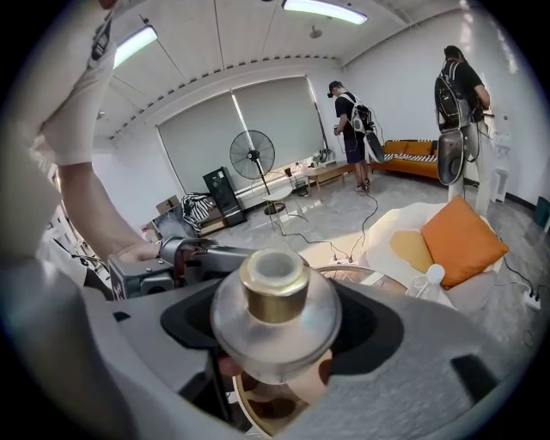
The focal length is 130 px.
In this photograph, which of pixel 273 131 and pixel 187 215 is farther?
pixel 273 131

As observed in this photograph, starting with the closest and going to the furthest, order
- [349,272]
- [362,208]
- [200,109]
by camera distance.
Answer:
1. [349,272]
2. [362,208]
3. [200,109]

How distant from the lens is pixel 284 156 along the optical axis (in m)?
2.842

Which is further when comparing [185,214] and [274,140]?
[274,140]

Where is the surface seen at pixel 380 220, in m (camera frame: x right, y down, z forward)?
(0.863, 0.029, 0.915)

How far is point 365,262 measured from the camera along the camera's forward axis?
2.346 feet

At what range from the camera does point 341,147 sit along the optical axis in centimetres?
277.4

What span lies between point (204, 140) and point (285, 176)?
1985mm

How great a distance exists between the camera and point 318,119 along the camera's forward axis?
8.710 ft

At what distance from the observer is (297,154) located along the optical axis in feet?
9.481

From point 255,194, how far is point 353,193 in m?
1.948

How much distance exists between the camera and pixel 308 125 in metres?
2.681

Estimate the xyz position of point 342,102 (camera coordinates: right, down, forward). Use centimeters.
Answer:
(86.7, -151.0, 126.9)

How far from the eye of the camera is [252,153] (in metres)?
2.053

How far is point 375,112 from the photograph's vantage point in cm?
206.4

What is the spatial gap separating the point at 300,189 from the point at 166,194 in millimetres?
3064

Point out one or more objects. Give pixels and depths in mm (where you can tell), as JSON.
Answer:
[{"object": "orange cushion", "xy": [455, 241]}, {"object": "fan", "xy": [251, 155], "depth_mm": 2070}]

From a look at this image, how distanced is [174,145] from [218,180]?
1.516 metres
